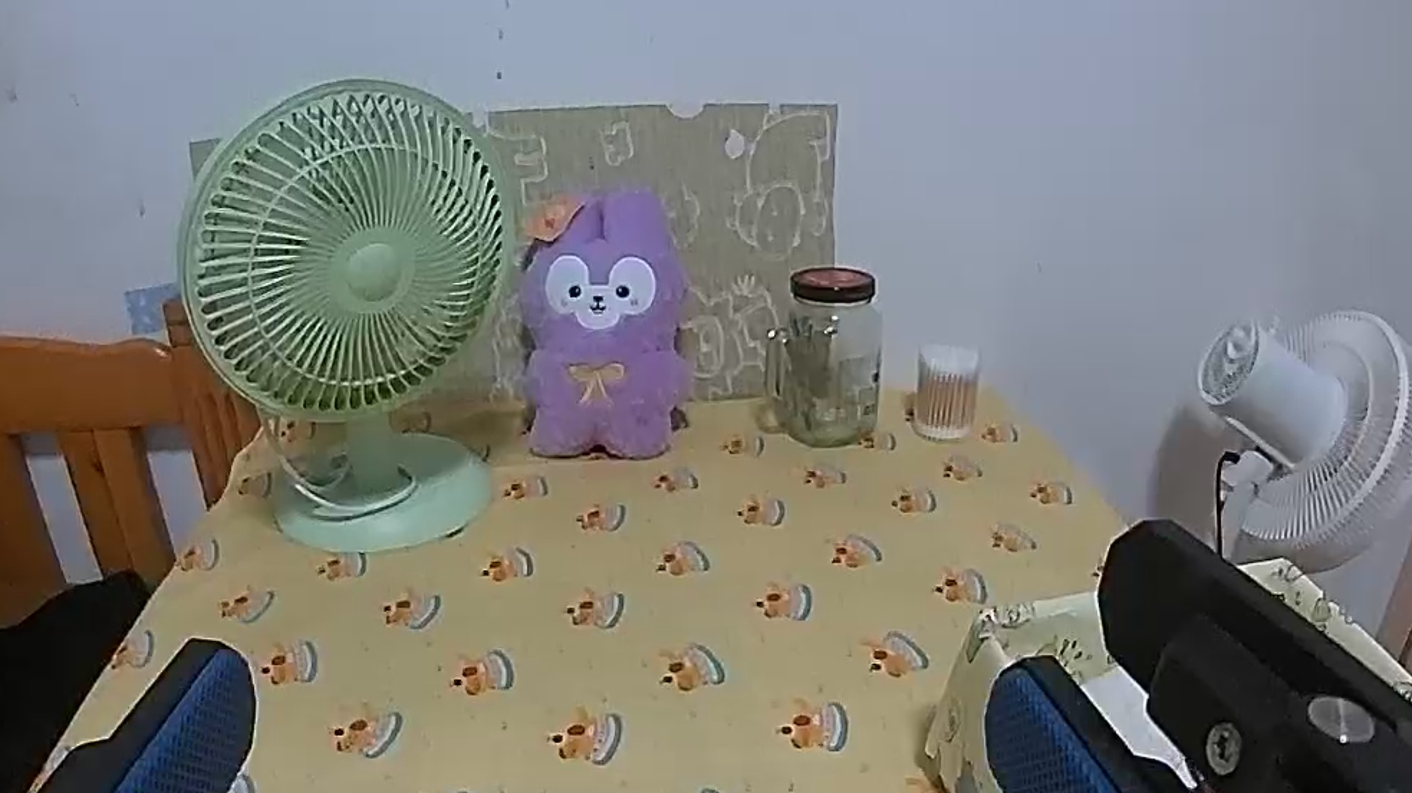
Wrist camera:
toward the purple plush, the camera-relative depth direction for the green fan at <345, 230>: farther
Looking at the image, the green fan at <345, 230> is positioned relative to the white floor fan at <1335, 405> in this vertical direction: up.
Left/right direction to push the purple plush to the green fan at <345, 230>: left.
